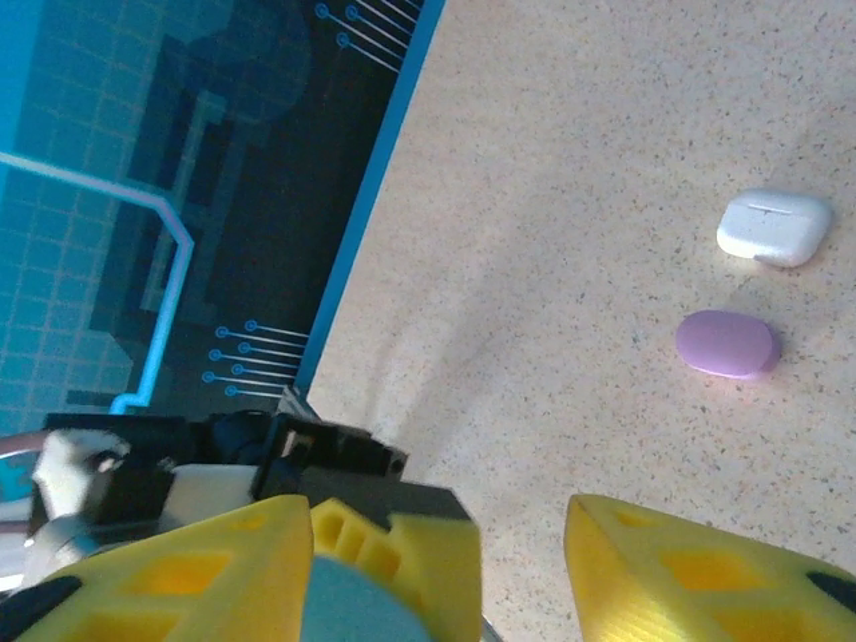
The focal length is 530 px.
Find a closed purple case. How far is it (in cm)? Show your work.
Location: (726, 344)
Edges: (722, 377), (733, 312)
Apparent span = √((733 − 722)² + (377 − 312)²) = 66 px
Physical span ≈ 4.2 cm
Distance = focal length × physical span / apparent span = 530 × 4.2 / 66 = 33.7 cm
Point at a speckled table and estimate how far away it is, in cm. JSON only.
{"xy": [561, 199], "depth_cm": 48.6}
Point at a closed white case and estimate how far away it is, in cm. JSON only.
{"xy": [773, 229], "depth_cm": 32.2}
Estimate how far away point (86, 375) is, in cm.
69.2
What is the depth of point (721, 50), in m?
0.39
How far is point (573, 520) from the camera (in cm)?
8.9
